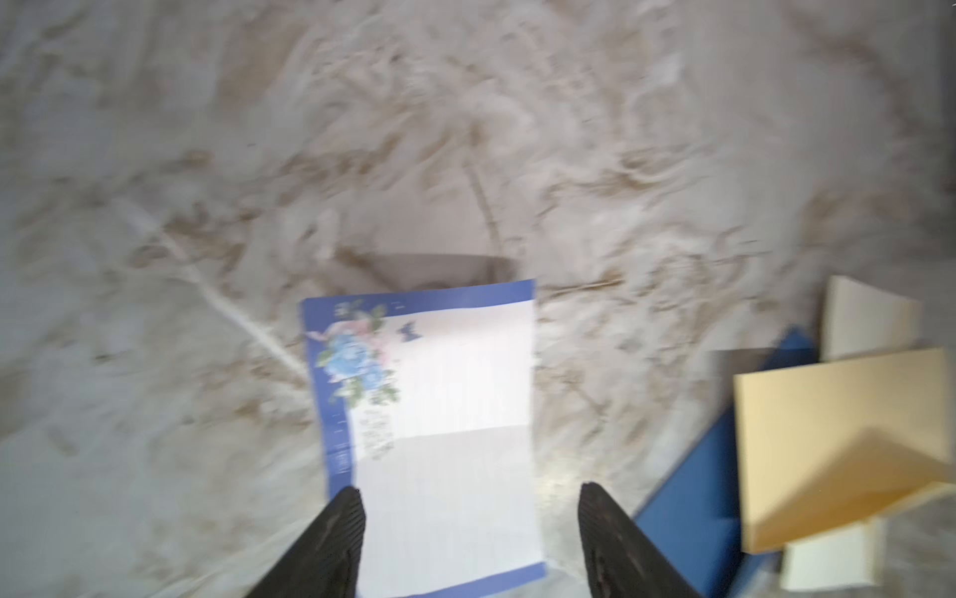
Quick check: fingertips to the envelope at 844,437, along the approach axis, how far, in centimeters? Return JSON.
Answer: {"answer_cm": 11.6}
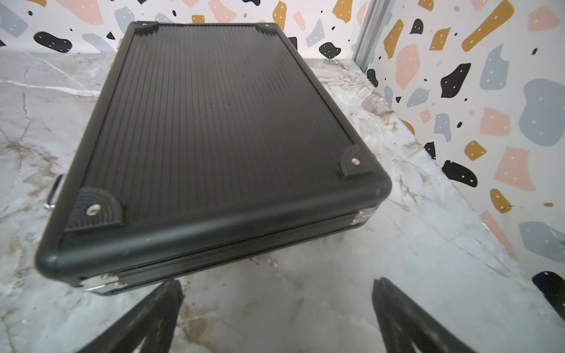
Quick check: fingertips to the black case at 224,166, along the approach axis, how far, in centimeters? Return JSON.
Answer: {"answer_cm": 5.2}
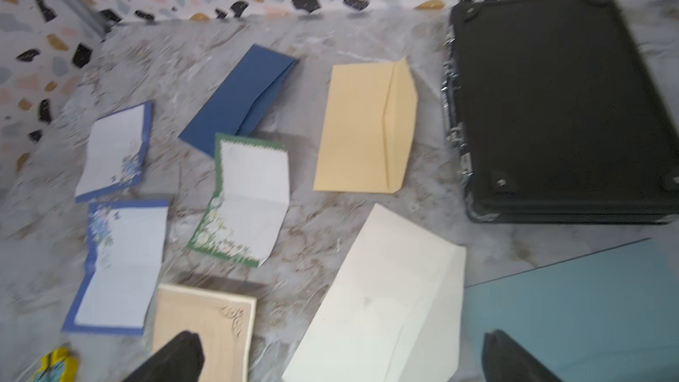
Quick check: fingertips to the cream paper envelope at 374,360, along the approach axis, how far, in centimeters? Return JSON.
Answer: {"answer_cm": 13.8}
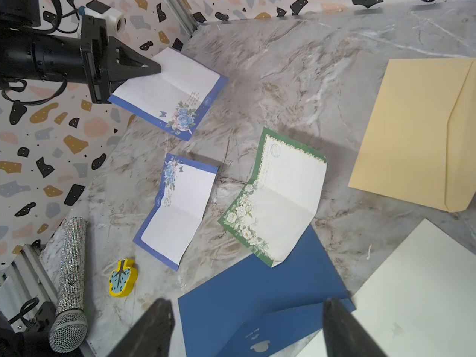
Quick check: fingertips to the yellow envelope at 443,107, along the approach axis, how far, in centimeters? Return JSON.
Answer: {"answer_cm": 27.2}
